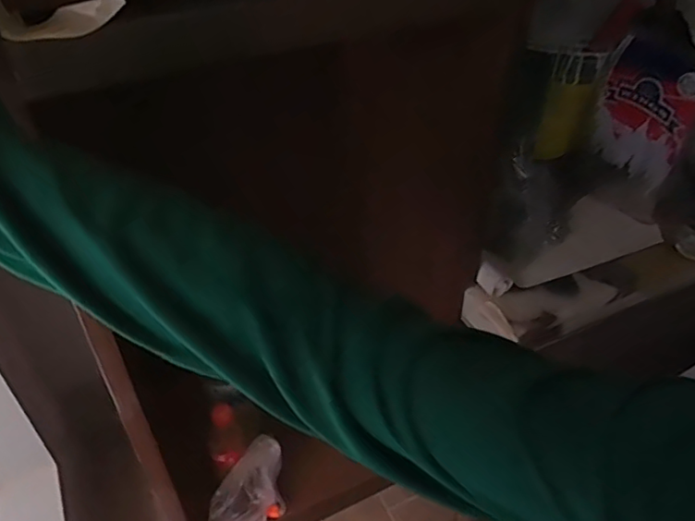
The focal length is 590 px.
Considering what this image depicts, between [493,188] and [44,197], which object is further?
[493,188]

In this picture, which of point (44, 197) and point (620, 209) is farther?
point (620, 209)

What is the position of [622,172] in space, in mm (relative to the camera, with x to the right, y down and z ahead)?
(398, -128, 867)

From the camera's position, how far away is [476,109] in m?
0.640

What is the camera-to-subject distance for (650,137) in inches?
32.42

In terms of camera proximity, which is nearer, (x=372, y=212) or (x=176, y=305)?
(x=176, y=305)

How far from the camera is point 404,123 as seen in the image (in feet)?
2.204

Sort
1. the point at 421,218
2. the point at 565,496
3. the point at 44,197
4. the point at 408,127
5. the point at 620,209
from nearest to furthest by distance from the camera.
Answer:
1. the point at 565,496
2. the point at 44,197
3. the point at 408,127
4. the point at 421,218
5. the point at 620,209

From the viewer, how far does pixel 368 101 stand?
0.669m

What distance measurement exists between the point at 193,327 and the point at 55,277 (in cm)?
6.9

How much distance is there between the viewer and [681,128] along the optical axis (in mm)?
807

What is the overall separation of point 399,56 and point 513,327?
1.120 feet

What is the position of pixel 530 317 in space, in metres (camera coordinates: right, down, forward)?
(0.229, 0.071, 0.745)

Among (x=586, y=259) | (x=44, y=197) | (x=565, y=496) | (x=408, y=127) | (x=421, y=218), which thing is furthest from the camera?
(x=586, y=259)

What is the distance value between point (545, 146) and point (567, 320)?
28.2 centimetres

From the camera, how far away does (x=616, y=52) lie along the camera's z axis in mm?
806

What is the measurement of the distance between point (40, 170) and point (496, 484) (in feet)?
0.809

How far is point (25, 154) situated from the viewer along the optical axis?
268mm

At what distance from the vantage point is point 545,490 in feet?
0.779

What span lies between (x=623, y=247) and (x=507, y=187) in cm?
41.0

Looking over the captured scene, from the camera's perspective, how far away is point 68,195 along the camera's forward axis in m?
0.274

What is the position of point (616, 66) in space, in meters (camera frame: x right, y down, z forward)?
(0.367, -0.265, 0.815)

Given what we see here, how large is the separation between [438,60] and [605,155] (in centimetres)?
40.0
